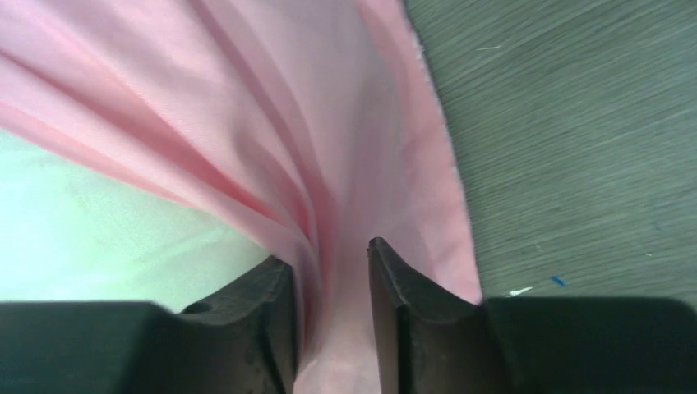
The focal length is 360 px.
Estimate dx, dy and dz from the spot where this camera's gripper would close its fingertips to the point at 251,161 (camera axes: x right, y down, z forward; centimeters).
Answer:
(-4.1, -3.7, 1.7)

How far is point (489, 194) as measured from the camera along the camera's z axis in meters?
0.208

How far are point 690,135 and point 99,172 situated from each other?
0.306 metres

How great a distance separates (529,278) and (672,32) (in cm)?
13.9

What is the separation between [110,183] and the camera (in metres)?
0.201

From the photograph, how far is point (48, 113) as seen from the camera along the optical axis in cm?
18.1

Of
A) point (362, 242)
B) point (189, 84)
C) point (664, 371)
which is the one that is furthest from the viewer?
point (362, 242)

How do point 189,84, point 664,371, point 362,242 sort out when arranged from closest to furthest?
point 664,371 < point 189,84 < point 362,242

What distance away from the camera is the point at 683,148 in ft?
0.556

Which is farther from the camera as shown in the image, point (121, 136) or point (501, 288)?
point (501, 288)

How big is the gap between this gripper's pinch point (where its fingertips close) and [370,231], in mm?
56

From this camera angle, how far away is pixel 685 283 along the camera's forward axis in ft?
0.591

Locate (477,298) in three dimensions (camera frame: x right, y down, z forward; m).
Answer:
(0.082, 0.060, 0.218)

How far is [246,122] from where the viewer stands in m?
0.167

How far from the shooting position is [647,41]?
6.57 inches

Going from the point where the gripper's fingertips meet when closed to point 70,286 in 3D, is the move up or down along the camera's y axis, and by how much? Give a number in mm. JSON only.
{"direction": "down", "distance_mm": 35}

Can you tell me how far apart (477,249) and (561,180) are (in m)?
0.061

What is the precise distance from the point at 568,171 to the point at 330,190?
0.420ft

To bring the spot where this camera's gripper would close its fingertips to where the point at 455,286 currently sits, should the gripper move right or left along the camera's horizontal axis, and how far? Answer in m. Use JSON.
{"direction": "right", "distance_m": 0.071}

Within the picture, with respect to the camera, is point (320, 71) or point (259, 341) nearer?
point (259, 341)

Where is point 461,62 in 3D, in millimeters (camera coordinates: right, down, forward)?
(66, -78, 199)

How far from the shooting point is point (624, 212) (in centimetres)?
18.4

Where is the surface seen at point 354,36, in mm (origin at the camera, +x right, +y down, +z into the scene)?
(5, -87, 186)

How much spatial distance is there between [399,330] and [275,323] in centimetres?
2.9

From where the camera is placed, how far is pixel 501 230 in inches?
8.23

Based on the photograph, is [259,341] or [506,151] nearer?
[259,341]

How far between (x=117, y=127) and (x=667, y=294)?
29.6cm
